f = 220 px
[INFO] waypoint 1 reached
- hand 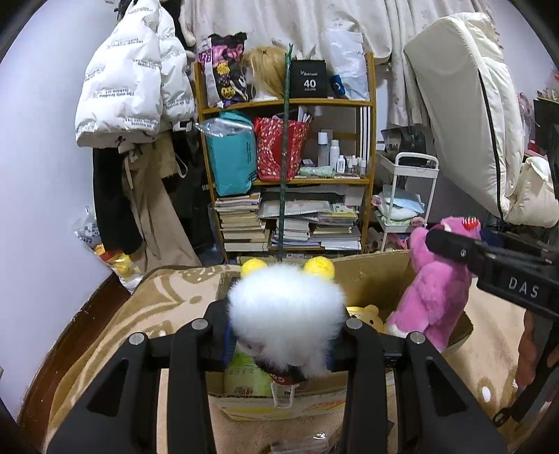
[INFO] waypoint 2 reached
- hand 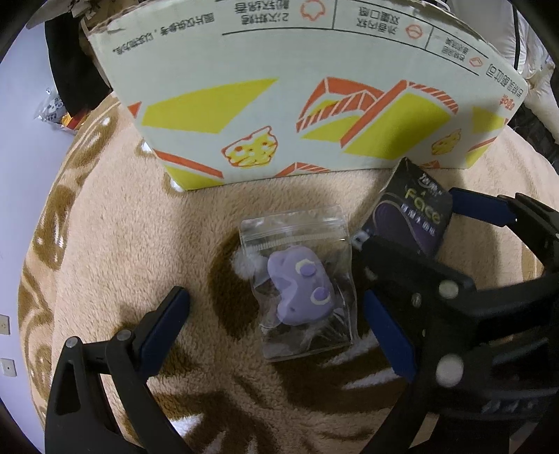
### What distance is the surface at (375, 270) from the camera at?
about 0.086 meters

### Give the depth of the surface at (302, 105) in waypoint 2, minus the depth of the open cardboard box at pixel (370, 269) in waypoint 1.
-0.170 meters

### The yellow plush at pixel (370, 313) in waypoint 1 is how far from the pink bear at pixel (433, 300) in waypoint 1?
about 0.141 meters

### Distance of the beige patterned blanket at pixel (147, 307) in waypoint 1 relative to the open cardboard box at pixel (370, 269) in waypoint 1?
about 0.380 meters

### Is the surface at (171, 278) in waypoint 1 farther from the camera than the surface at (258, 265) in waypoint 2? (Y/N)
Y

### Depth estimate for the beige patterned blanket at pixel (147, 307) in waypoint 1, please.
about 0.329 meters

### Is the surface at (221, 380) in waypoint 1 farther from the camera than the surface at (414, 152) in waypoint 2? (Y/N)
Y

